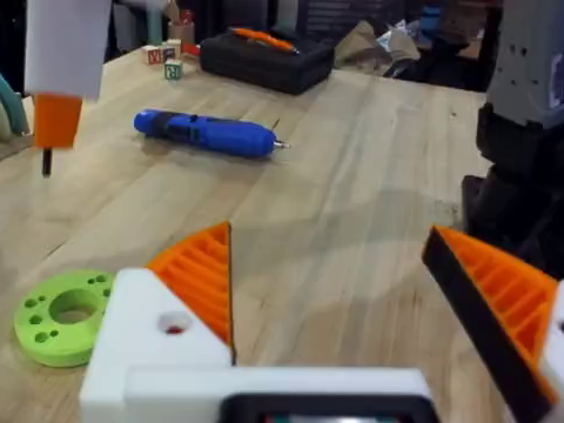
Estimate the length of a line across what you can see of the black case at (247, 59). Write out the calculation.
Real span ~ 26.8 cm
Opposite edges: (199, 54), (330, 69)
Span in pixels = sqrt((330 - 199)**2 + (69 - 54)**2) = 132 px
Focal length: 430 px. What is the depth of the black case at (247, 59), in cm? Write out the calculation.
Depth = focal length * real span / span in pixels = 430 * 26.8 / 132 = 87.3 cm
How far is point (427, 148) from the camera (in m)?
0.64
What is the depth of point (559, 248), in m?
0.39
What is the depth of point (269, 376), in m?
0.10
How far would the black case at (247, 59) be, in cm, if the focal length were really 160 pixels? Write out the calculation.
Depth = focal length * real span / span in pixels = 160 * 26.8 / 132 = 32.5 cm
